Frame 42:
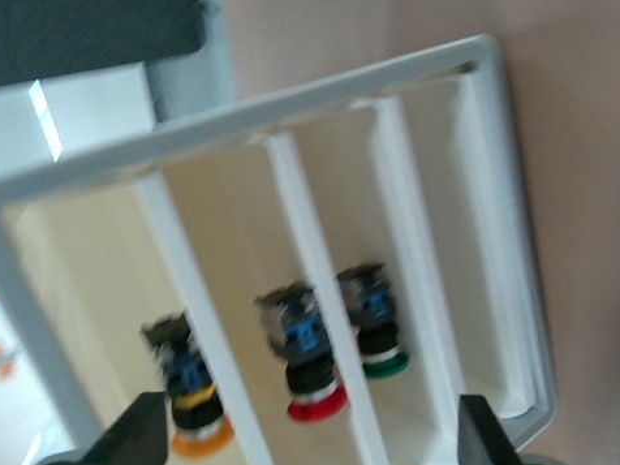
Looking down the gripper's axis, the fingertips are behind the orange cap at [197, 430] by 10 centimeters.
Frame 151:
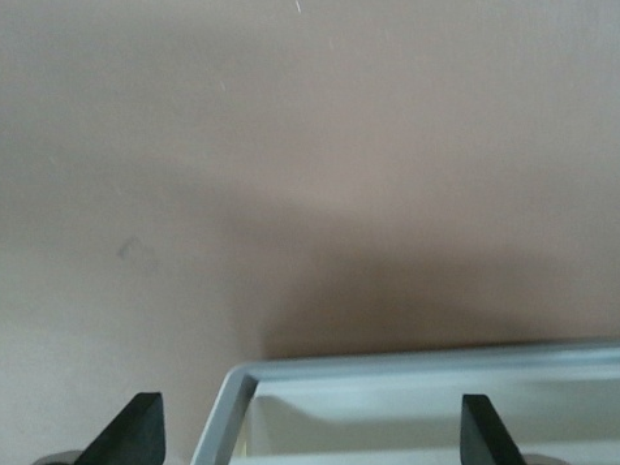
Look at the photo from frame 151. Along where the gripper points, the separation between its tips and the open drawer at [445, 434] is 15 centimeters.
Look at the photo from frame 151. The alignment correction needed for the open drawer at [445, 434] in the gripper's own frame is 8 centimeters right and 8 centimeters down.
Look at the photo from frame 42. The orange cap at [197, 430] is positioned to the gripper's left.
